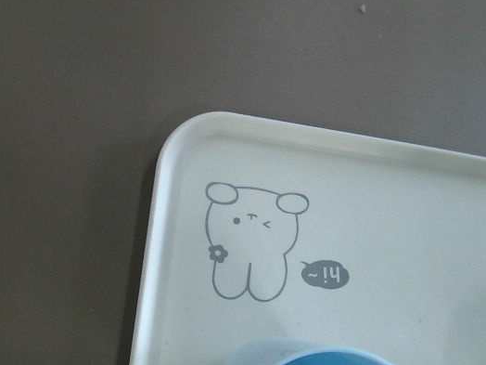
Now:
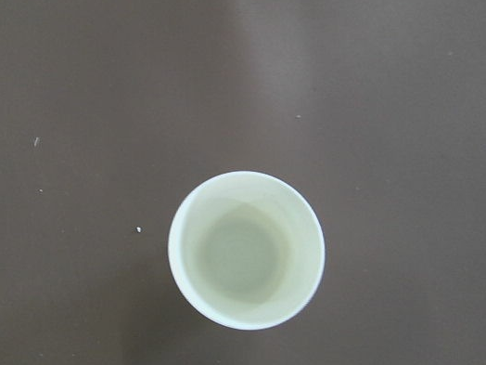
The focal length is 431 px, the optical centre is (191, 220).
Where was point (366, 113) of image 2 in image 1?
out of view
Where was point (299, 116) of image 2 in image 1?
out of view
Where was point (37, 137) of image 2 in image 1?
out of view
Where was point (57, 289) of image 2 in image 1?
out of view
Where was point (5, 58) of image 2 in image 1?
out of view
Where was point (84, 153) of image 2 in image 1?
out of view
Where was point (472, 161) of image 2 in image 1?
out of view
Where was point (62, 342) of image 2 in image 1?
out of view
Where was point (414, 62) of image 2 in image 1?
out of view
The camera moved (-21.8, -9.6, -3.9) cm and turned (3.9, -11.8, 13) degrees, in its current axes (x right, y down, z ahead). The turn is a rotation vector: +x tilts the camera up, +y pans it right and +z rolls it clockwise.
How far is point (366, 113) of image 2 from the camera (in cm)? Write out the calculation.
In image 1: out of view, so can't triangulate
Estimated depth ≈ 30.5 cm
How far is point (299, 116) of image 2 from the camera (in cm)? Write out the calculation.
In image 1: out of view, so can't triangulate
Estimated depth ≈ 30.8 cm
